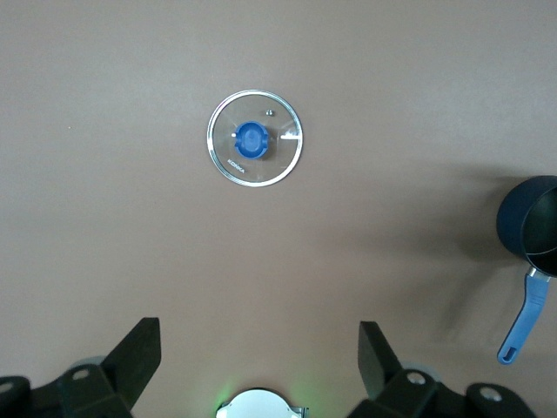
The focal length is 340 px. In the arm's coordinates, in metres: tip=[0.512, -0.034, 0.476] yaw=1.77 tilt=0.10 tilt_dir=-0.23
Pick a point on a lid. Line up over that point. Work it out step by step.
Lid: at (254, 132)
Spot straight below the gripper: (286, 199)
Gap right in the image ≈ -0.049 m
Gap up in the image ≈ 0.120 m
Image right, in the arm's axes = (cos(yaw), sin(yaw)) = (cos(1.77), sin(1.77)) = (-0.198, 0.980)
Image up, in the arm's axes = (-sin(yaw), cos(yaw)) = (-0.980, -0.198)
Move = gap right · image right + gap up · image up = -0.049 · (-0.198, 0.980) + 0.120 · (-0.980, -0.198) = (-0.108, -0.072) m
New position = tip + move = (0.512, -0.034) + (-0.108, -0.072) = (0.404, -0.106) m
Distance to move = √((-0.108)² + (-0.072)²) = 0.130 m
Lined up before moving (within 0.02 m)? 0.130 ≥ 0.02, so no
